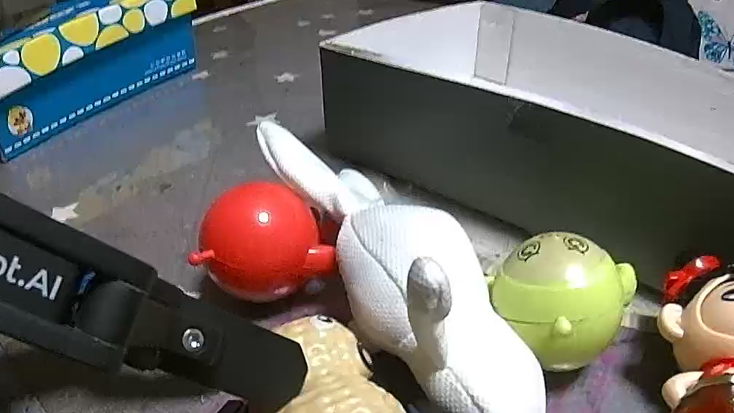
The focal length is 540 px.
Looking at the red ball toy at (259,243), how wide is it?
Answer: 1.8 in
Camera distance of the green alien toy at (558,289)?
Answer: 6.3 in
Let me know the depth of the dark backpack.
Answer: 40.6 in
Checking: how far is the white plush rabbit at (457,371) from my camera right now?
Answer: 5.6 in
